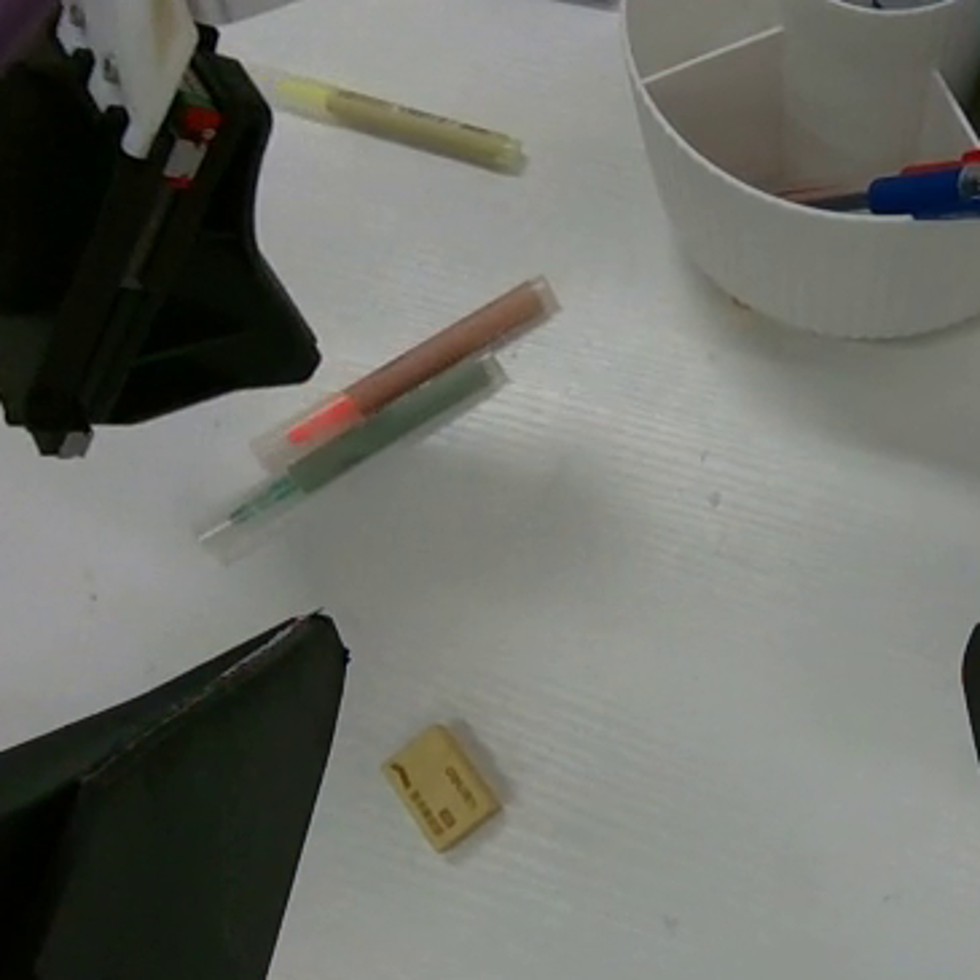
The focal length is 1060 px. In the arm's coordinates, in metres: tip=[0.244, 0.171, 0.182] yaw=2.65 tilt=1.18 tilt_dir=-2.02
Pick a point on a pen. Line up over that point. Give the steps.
Pen: at (312, 98)
Spot straight below the gripper: (729, 753)
Gap right in the image ≈ -0.157 m
Gap up in the image ≈ 0.254 m
Image right, in the arm's axes = (cos(yaw), sin(yaw)) = (cos(2.65), sin(2.65)) = (-0.882, 0.472)
Image up, in the arm's axes = (-sin(yaw), cos(yaw)) = (-0.472, -0.882)
Move = gap right × image right + gap up × image up = -0.157 × (-0.882, 0.472) + 0.254 × (-0.472, -0.882) = (0.019, -0.298) m
New position = tip + move = (0.244, 0.171) + (0.019, -0.298) = (0.263, -0.127) m
Length of the move = √(0.019² + (-0.298)²) = 0.299 m
Lined up before moving (within 0.02 m)? 0.299 ≥ 0.02, so no
